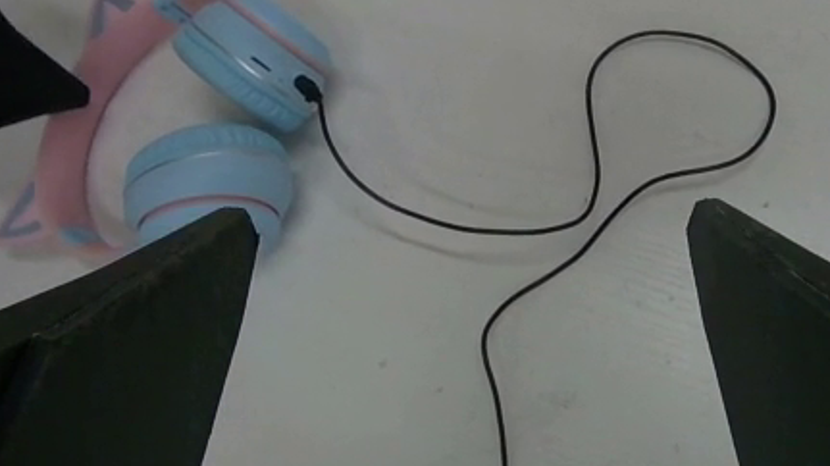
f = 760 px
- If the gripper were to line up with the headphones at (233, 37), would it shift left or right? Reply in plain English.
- I'm going with left.
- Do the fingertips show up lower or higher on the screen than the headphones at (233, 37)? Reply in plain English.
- The fingertips are lower in the picture.
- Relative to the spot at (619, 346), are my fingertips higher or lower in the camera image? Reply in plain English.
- In the camera image, the fingertips appear higher than the spot at (619, 346).
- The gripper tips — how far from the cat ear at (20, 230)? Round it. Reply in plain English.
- It measures 40 centimeters.
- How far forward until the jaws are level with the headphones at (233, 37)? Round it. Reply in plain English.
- Still 19 centimeters.
